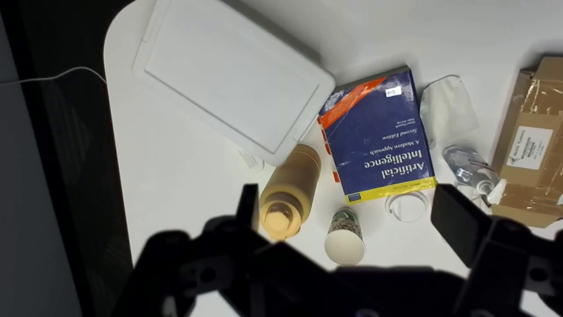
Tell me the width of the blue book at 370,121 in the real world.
I'd estimate 18.1cm.
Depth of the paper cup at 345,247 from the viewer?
65.8cm.
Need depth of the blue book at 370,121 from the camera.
About 62.5cm.
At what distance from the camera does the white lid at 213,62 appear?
56.2cm.
